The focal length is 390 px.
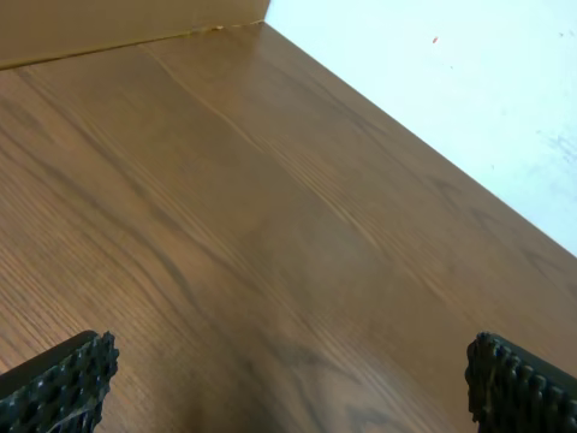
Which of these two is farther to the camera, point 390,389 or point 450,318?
point 450,318

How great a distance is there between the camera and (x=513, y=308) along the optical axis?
0.57 metres

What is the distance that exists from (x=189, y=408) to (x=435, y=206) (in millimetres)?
505

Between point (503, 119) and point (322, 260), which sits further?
point (503, 119)

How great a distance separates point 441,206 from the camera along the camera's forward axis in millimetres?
670

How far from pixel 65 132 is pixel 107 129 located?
4.9 centimetres

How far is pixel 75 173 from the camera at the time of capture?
1.448 ft

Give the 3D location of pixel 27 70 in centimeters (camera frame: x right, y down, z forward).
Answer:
(-34.6, -19.4, 51.5)

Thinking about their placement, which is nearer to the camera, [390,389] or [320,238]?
[390,389]

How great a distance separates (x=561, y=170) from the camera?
0.68 meters

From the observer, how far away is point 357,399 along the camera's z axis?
15.52 inches

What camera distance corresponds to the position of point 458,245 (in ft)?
2.03

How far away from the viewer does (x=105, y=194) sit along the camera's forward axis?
1.438ft

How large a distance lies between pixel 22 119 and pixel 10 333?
268 millimetres

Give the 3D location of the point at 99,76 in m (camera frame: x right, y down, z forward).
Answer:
(-0.271, -0.201, 0.558)

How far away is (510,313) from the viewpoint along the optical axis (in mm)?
562

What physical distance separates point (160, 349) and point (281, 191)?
26.8 centimetres
